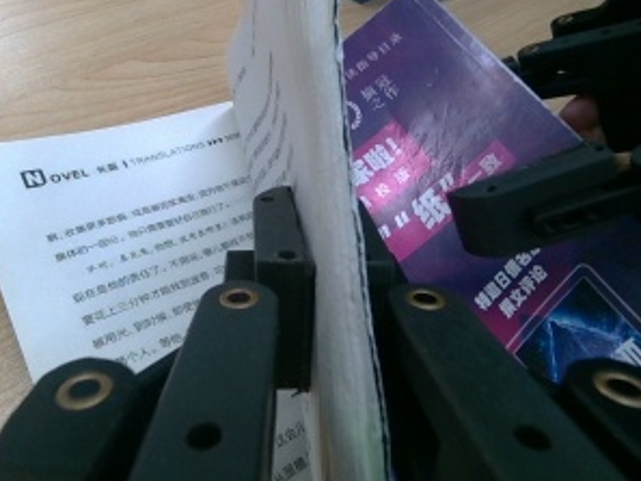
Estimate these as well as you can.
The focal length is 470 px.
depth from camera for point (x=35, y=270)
13cm
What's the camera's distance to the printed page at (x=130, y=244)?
14cm
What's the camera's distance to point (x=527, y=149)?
16cm
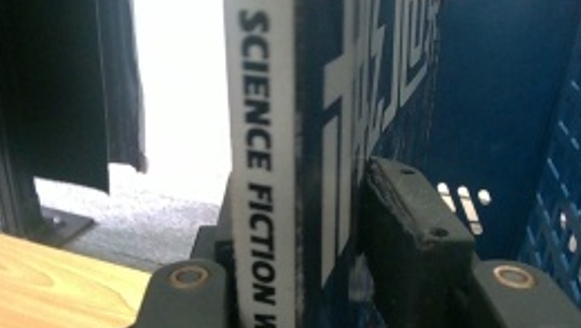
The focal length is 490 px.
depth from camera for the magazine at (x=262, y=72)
5cm
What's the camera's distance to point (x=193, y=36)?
174cm
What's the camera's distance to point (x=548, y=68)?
23cm
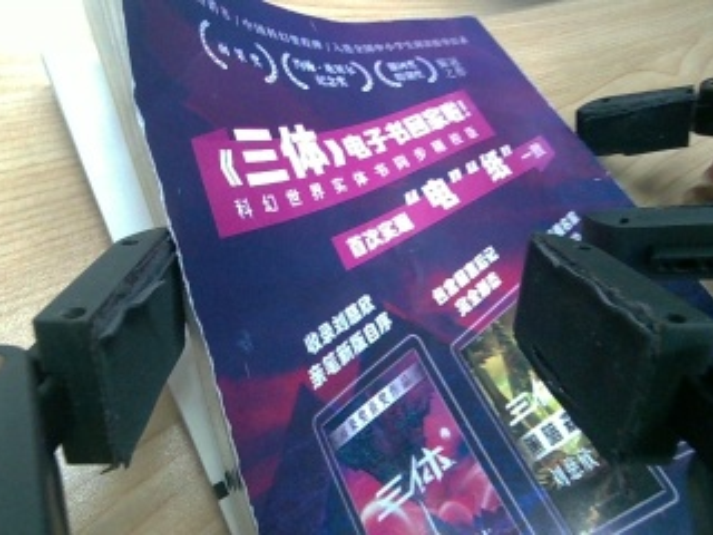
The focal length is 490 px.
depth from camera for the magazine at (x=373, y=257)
14cm
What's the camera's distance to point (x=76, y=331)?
6cm
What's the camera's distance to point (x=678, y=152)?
25cm
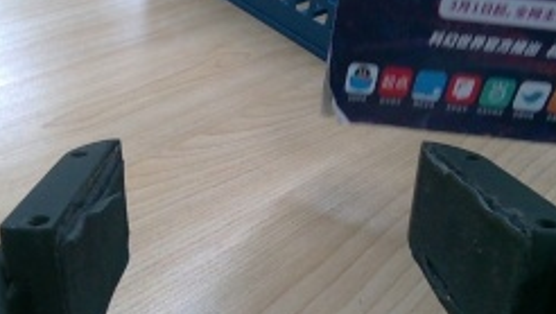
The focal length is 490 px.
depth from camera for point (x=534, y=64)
21cm
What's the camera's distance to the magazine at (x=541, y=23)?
20cm
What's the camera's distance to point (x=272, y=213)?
25cm
